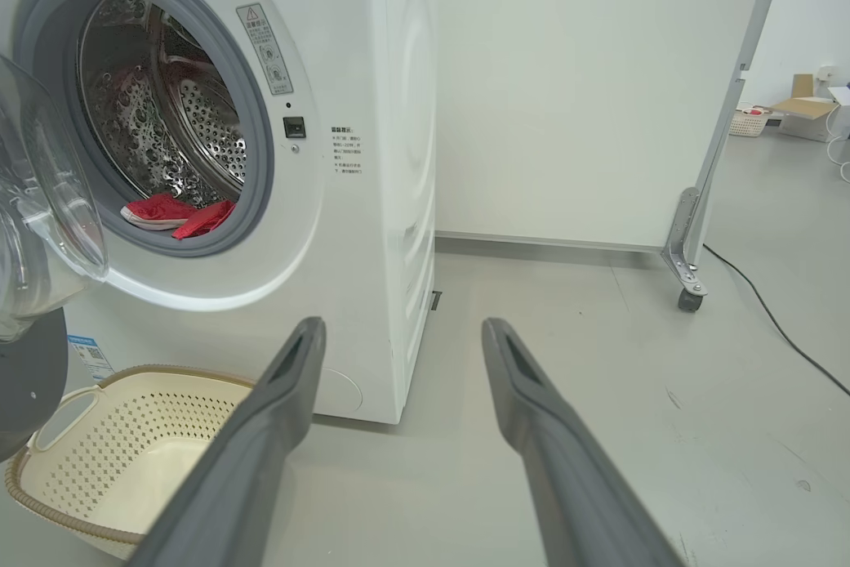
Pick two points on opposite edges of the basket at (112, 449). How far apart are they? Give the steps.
Physical size ≈ 21.5 cm
Edges: (58, 524), (173, 367)
Size in the image = √((173 - 58)² + (524 - 367)²) = 195 px
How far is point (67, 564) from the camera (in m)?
0.450
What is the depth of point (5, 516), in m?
0.501
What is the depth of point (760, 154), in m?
1.704
